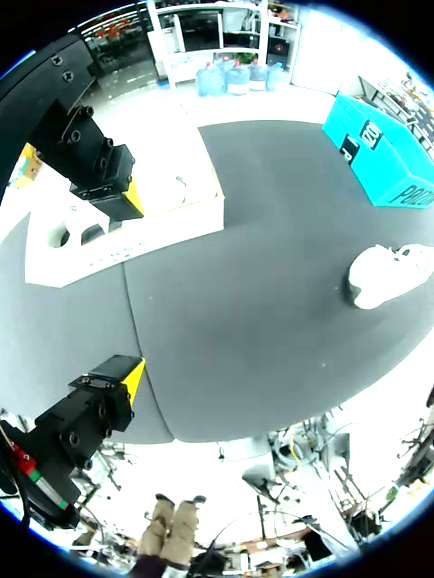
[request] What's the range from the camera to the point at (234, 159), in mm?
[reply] about 334 mm
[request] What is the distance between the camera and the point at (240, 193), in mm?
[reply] about 325 mm
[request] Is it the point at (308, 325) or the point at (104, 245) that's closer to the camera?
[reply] the point at (104, 245)
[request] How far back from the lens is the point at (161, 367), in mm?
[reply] about 304 mm
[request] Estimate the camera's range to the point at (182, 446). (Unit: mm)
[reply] about 983 mm
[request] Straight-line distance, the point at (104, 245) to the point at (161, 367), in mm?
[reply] about 220 mm
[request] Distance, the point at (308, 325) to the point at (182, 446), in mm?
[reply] about 1293 mm
